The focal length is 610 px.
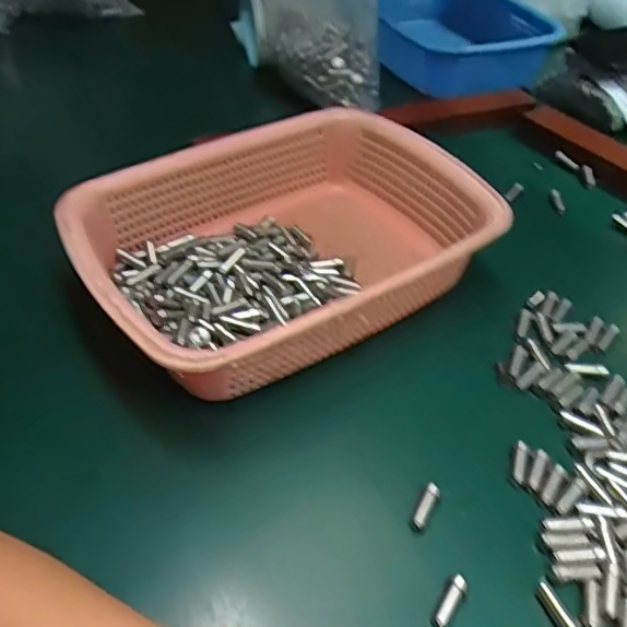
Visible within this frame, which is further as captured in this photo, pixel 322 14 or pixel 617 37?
pixel 617 37

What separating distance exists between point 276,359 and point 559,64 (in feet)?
2.023

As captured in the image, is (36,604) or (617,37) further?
(617,37)

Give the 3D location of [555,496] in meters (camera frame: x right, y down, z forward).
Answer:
(0.143, 0.108, 0.361)

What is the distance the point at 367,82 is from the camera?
706mm

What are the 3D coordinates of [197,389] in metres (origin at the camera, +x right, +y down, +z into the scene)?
(-0.075, 0.049, 0.390)

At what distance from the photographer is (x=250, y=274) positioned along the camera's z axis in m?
0.470

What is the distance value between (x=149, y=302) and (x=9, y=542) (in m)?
0.184

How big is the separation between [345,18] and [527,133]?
0.776 feet

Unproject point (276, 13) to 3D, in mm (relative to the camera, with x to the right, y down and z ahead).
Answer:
(-41, -336, 682)

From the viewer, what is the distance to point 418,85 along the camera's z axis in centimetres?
73.9

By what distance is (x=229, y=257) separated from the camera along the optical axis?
476 mm

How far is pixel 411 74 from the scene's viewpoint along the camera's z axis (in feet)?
2.378

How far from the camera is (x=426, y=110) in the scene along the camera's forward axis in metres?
0.709

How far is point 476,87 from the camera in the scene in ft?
2.531

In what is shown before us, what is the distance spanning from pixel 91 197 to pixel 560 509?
15.19 inches

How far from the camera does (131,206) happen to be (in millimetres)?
484

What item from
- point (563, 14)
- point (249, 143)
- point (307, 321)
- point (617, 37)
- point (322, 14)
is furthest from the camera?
point (563, 14)

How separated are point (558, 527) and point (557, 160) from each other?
1.415ft

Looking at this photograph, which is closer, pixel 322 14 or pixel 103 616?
pixel 103 616

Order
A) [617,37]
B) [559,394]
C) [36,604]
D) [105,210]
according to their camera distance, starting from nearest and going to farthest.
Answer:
[36,604] < [559,394] < [105,210] < [617,37]

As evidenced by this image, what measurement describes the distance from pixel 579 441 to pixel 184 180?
35.3 centimetres

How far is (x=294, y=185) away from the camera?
566mm
